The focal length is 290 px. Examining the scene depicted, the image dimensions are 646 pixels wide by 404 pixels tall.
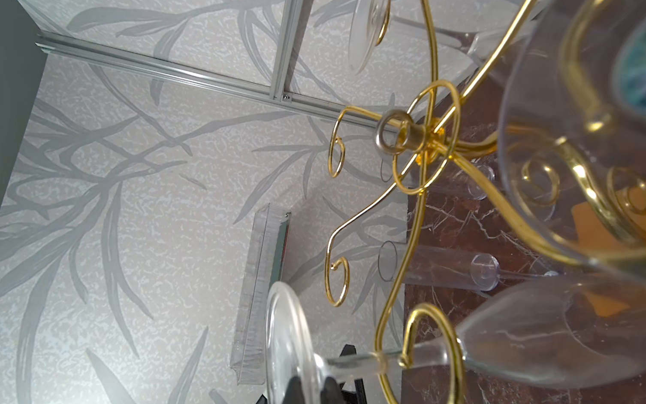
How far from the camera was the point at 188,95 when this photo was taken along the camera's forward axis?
2.493 ft

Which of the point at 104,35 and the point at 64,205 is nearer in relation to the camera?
the point at 64,205

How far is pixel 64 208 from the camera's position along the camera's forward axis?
2.041 feet

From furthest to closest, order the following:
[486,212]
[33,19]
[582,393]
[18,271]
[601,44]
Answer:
[33,19] > [18,271] > [486,212] > [582,393] > [601,44]

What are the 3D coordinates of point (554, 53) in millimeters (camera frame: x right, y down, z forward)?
(55, -33, 75)

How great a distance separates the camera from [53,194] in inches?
24.54

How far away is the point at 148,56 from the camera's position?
72.3cm

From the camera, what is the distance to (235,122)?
2.555 feet

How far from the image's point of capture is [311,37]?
2.098ft

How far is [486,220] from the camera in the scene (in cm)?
52.7

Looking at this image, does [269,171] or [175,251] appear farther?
[269,171]

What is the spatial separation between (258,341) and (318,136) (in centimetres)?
53.2

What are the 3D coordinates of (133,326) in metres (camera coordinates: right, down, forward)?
(-0.426, 0.262, 0.608)

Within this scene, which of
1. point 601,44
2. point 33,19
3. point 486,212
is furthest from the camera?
point 33,19

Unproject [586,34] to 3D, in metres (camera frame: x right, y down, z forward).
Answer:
(0.057, -0.034, 0.069)

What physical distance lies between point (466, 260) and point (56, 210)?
2.676 ft

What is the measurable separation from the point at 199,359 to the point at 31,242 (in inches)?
17.14

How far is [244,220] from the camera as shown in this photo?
28.72 inches

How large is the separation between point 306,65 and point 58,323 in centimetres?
76.8

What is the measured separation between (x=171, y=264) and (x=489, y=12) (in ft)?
2.641

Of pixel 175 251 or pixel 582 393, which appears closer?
pixel 582 393

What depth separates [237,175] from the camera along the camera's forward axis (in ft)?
2.460

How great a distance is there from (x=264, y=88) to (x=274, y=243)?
15.37 inches
